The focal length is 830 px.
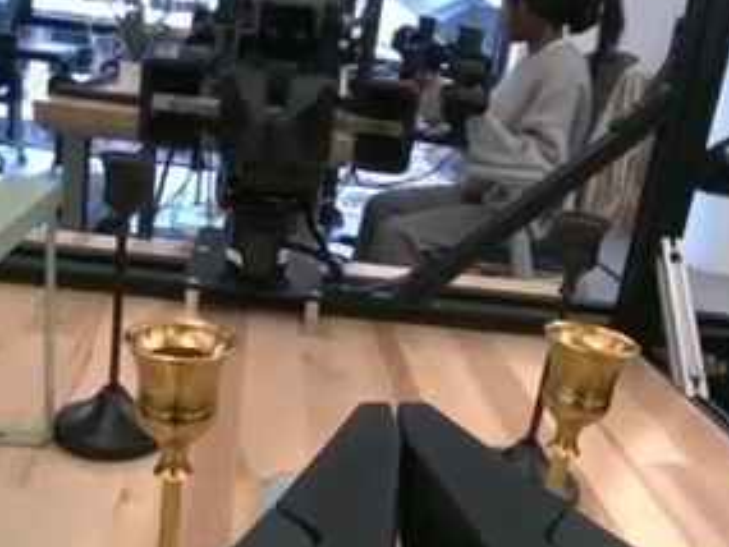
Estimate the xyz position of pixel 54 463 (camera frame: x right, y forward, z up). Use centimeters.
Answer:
(-17.5, 45.5, -10.8)

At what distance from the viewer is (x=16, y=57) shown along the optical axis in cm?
329.6

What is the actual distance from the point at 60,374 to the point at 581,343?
40.3 cm

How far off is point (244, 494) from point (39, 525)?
11.0cm

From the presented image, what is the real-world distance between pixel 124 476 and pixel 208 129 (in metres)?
0.23

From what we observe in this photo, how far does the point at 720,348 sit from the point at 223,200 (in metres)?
0.50

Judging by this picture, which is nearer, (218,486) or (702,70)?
(218,486)

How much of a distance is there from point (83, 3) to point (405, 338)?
3036 millimetres

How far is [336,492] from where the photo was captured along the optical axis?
77 millimetres

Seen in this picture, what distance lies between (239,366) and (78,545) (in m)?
0.25

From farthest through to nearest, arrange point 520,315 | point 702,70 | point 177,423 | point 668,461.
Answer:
1. point 520,315
2. point 702,70
3. point 668,461
4. point 177,423

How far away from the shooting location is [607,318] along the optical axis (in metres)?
0.83

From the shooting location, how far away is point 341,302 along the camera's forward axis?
30.31 inches

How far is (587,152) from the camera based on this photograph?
0.76 metres

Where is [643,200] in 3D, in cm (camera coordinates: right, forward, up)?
(25.5, 77.9, 6.6)

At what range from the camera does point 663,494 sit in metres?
0.53

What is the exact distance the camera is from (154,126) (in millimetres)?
561

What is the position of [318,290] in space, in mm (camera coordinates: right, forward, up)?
(-43, 759, -16)

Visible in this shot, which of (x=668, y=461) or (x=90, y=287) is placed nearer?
(x=668, y=461)

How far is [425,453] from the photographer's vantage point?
0.09 meters

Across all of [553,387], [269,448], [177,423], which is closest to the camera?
[177,423]

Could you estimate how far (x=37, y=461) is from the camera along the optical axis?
0.46m

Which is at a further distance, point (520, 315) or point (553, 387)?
point (520, 315)
